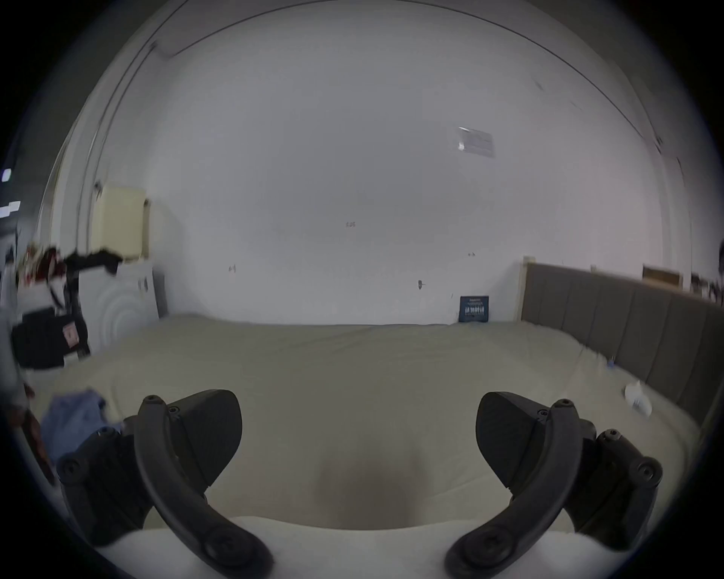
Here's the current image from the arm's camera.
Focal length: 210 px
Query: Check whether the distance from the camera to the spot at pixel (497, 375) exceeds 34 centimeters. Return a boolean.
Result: True
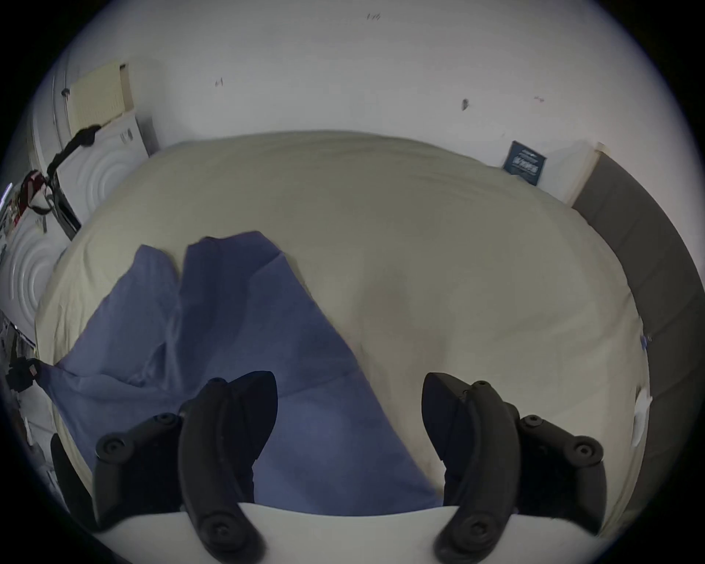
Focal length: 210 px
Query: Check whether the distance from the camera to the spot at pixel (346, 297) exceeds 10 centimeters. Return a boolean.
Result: True
